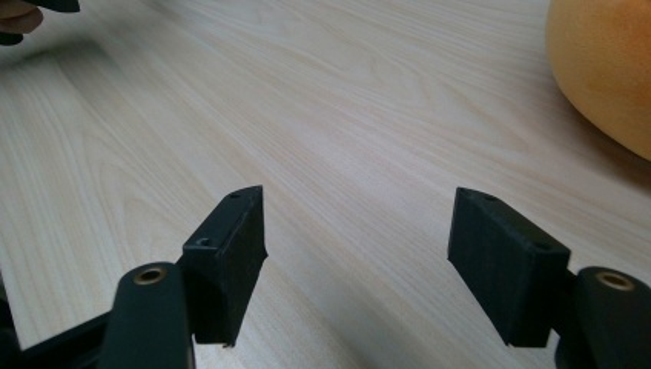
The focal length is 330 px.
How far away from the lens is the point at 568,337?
6.0 cm

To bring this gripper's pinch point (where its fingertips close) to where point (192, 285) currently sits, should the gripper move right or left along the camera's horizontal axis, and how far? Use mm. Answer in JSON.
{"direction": "left", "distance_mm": 37}

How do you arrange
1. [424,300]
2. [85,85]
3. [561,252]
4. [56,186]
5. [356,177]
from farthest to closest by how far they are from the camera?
[85,85] → [56,186] → [356,177] → [424,300] → [561,252]

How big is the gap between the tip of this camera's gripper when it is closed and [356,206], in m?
0.053

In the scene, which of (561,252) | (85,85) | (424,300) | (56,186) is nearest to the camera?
(561,252)

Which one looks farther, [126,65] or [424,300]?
[126,65]

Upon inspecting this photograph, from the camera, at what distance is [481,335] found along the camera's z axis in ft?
0.406

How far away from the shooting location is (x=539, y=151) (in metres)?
0.169

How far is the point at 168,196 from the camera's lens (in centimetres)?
18.7

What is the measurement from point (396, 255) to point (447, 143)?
0.072 metres

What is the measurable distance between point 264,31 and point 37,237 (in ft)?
0.709

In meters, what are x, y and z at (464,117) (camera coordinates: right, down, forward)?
(0.080, -0.039, 0.190)

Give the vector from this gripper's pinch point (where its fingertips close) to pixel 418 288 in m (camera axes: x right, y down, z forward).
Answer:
(0.030, 0.034, 0.025)

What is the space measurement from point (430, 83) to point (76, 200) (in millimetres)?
227

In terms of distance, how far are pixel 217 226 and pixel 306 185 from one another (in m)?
0.102

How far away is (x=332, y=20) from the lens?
27.6 centimetres

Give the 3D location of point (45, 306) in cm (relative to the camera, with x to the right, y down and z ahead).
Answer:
(-13.2, 5.7, 15.6)

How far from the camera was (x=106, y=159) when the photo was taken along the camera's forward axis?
0.213m

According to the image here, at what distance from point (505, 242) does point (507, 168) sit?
0.107 meters

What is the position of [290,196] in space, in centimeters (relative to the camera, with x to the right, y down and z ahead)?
(-1.7, 0.5, 17.5)

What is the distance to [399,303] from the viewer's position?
0.135 meters

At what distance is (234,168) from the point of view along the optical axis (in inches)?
7.56

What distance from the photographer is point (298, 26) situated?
277 mm

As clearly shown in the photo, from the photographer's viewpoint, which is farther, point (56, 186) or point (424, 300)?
point (56, 186)

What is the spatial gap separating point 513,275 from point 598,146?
0.141 metres

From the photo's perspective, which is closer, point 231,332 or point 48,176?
point 231,332

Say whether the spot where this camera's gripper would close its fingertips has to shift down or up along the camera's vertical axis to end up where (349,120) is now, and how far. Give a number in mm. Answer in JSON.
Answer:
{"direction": "up", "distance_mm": 48}
